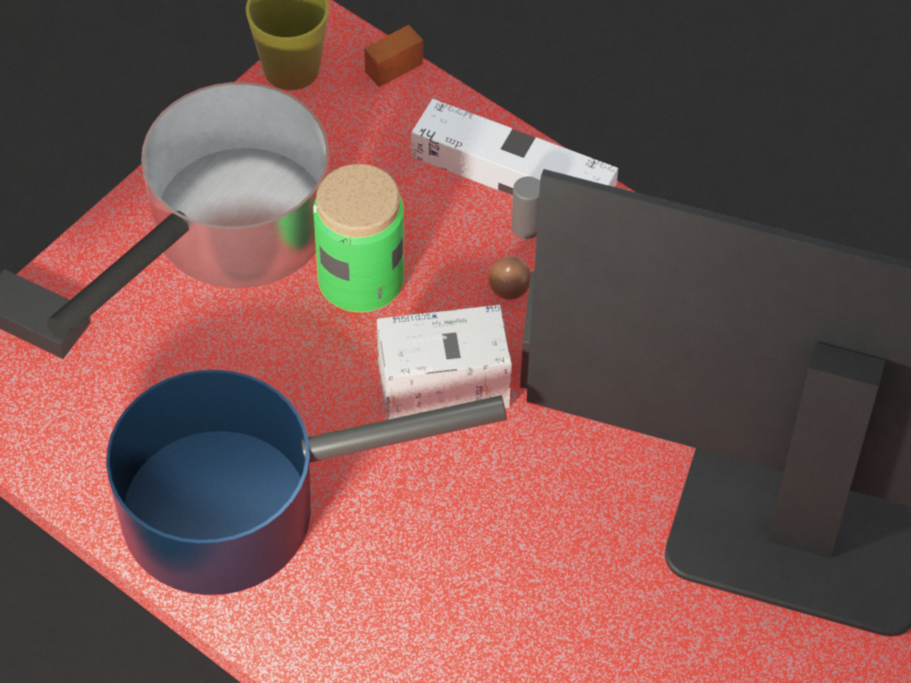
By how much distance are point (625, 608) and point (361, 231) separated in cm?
39.9

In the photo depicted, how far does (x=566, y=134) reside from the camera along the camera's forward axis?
3.368 meters

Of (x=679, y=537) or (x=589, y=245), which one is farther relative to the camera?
(x=679, y=537)

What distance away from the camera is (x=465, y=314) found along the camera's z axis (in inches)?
85.15

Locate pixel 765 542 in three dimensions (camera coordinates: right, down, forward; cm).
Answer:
(26.6, 17.2, 210.9)

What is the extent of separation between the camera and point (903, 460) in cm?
199.5

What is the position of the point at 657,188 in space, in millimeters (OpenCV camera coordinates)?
(273, -206, 3317)

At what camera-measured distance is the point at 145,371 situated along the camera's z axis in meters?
2.212

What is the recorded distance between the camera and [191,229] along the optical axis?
7.215 feet

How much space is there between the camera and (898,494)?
2.038 metres

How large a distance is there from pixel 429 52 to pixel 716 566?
4.925 feet

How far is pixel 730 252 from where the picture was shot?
1.843 metres

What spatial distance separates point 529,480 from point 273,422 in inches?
9.04

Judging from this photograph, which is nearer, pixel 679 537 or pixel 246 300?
pixel 679 537

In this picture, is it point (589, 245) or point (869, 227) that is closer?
point (589, 245)

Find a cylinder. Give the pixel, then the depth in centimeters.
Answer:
(525, 207), 225.8 centimeters

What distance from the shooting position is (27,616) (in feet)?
9.665

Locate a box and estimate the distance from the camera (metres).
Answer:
[33,313], 2.215 metres
